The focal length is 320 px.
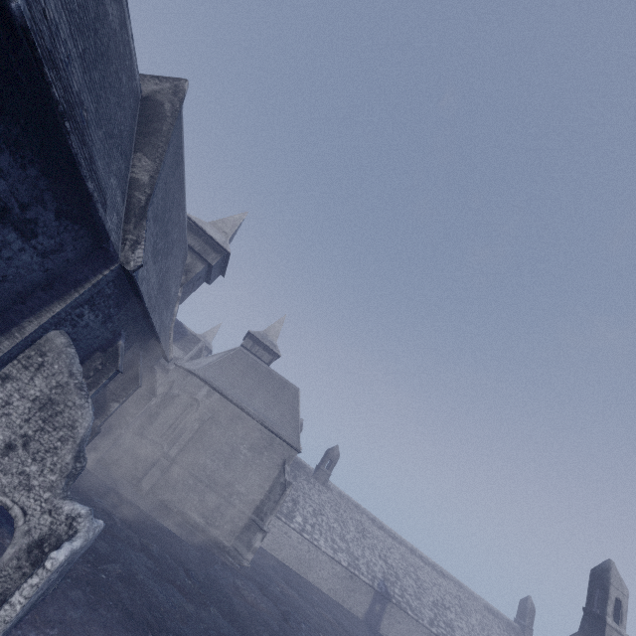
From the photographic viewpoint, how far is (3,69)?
14.3 ft

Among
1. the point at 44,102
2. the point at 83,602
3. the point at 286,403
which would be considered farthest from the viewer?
the point at 286,403

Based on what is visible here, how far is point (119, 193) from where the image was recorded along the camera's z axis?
8.65 metres

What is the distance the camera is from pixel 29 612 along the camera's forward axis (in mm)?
6855

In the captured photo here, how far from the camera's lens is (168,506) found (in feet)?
67.4

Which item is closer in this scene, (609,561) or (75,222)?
(75,222)

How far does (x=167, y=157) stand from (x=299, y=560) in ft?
118

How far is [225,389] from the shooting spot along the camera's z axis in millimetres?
24641

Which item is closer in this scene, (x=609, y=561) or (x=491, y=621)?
(x=609, y=561)

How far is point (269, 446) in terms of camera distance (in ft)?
76.9

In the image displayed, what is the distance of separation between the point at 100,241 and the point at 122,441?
17078mm

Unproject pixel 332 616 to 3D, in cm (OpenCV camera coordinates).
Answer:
(112, 2320, 2470)

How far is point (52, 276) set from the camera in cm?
803

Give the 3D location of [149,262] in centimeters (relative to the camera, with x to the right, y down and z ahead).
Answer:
(-621, -203, 1172)

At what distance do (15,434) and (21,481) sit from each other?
1054 mm

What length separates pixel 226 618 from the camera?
12.7 meters

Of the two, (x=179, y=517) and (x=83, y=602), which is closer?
(x=83, y=602)

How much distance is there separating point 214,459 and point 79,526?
16247 millimetres

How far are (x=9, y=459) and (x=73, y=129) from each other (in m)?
7.20

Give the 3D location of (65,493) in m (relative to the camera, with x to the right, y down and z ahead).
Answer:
(-5.96, 4.13, 7.49)

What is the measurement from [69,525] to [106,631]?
127 inches

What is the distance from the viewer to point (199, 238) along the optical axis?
23125 millimetres

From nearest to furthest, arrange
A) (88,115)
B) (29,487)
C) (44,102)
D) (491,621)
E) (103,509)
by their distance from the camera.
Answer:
(44,102), (88,115), (29,487), (103,509), (491,621)
